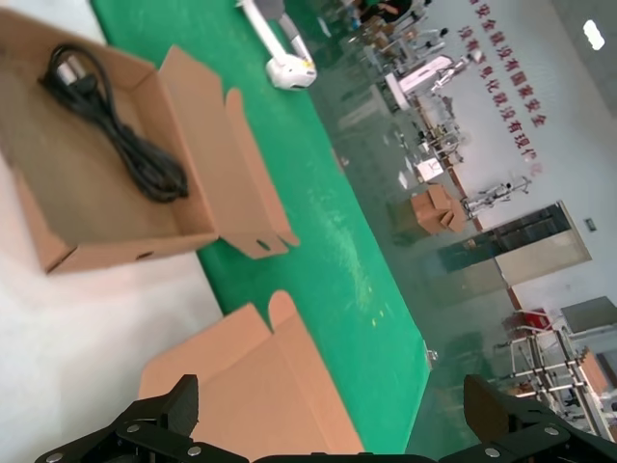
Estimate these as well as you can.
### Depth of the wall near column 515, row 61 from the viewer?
595.0 centimeters.

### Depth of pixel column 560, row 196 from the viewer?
584.0 centimeters.

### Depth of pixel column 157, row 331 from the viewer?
39.6 centimeters.

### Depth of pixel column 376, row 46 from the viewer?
685.3 centimeters.

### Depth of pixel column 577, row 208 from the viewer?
575.4 centimeters.

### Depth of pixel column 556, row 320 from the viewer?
580.9 centimeters.

